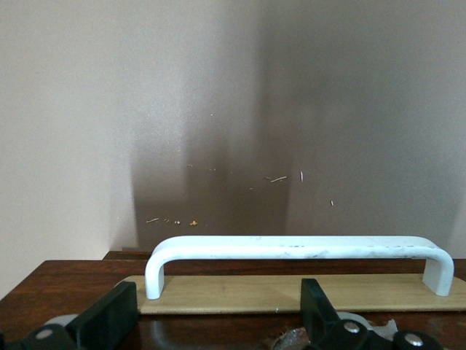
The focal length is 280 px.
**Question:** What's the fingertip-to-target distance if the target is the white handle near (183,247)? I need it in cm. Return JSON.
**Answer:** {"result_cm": 3.3}

